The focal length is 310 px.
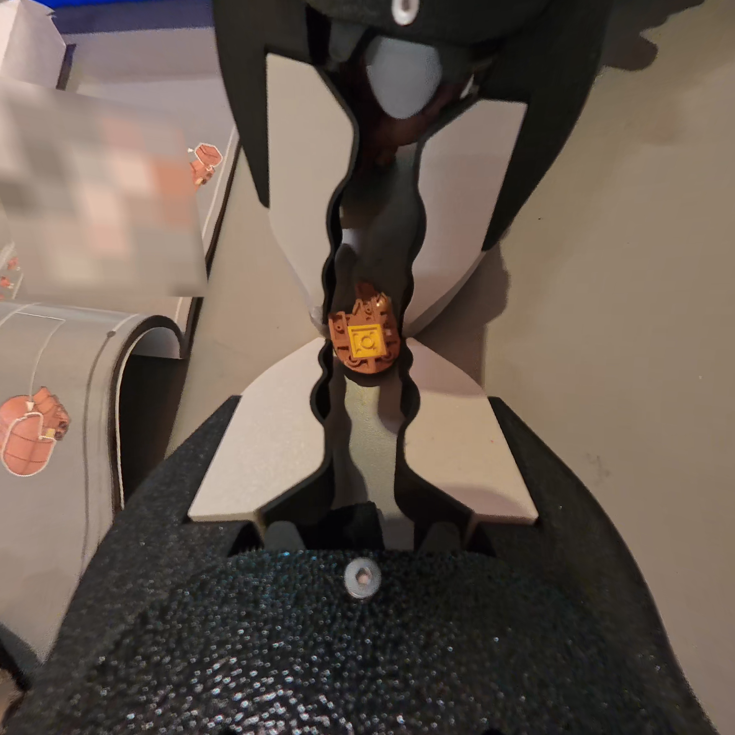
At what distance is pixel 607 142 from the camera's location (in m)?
0.17

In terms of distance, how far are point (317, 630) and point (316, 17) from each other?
0.446 ft

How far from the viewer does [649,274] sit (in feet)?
0.50

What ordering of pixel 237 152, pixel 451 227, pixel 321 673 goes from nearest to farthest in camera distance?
pixel 321 673 → pixel 451 227 → pixel 237 152

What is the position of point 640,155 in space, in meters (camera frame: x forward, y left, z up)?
(0.169, -0.150, 0.116)

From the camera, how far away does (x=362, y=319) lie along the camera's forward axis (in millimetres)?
146

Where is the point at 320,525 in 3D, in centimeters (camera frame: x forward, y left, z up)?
(13.5, 2.1, -7.0)

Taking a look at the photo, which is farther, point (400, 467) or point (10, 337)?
point (10, 337)

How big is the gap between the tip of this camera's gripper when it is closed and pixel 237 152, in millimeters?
155

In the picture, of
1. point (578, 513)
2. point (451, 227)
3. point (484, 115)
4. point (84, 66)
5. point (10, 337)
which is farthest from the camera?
point (84, 66)

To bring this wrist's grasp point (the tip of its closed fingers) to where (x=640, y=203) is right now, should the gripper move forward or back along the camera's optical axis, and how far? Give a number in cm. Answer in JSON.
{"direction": "forward", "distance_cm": 1.9}

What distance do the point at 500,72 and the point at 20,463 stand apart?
0.711 feet

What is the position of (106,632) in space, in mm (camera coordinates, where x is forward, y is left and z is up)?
(46, 39, -39)

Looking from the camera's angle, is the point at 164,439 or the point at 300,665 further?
the point at 164,439

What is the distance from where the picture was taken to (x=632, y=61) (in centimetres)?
18.4

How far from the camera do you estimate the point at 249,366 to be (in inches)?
6.21

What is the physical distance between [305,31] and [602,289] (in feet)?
0.52

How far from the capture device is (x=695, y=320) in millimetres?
145

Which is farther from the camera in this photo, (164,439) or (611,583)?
(164,439)

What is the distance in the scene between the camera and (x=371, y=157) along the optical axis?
176 mm

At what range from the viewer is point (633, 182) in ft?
0.54

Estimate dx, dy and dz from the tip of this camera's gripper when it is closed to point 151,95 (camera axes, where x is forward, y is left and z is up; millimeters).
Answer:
(66, 145, 174)

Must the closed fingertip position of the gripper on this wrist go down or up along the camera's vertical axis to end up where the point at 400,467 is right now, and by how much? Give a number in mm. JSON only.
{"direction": "down", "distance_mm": 34}

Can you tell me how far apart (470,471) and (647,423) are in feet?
0.39

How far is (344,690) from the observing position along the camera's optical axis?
0.04m

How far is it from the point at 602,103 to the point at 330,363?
0.22 m

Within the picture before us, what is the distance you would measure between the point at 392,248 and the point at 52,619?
229 mm
